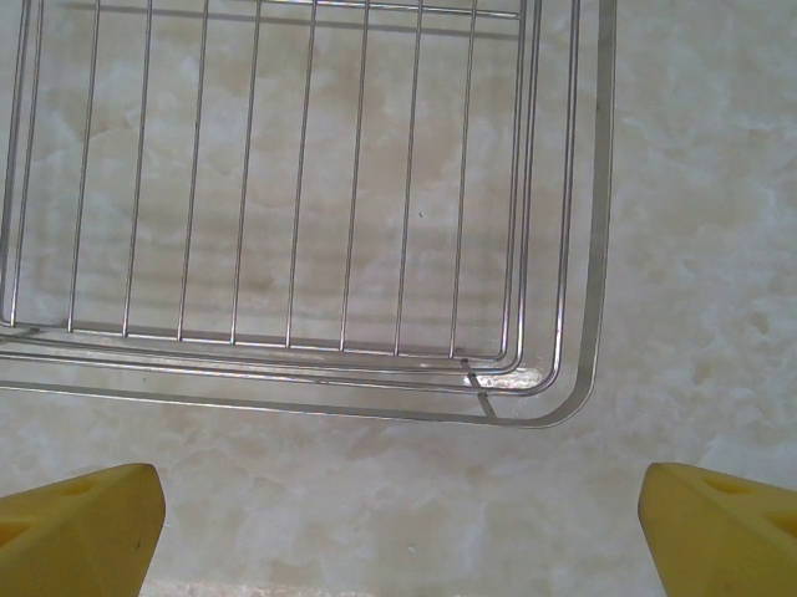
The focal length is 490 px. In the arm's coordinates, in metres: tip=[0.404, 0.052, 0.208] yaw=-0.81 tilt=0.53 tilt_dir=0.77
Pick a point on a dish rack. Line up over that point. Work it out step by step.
Dish rack: pixel (328, 193)
Where the gripper would land: (401, 389)
Offset right in the image: about -0.043 m
Offset up in the image: about 0.118 m
Image right, in the arm's axes = (cos(yaw), sin(yaw)) = (cos(-0.81), sin(-0.81)) = (0.689, -0.724)
Image up, in the arm's axes = (-sin(yaw), cos(yaw)) = (0.724, 0.689)
Move = offset right * image right + offset up * image up = -0.043 * (0.689, -0.724) + 0.118 * (0.724, 0.689) = (0.056, 0.112) m
Target = tip + move = (0.404, 0.052) + (0.056, 0.112) = (0.460, 0.164) m
Distance to move = sqrt(0.056^2 + 0.112^2) = 0.125 m
Lined up already (within 0.02 m)? 0.125 >= 0.02, so no
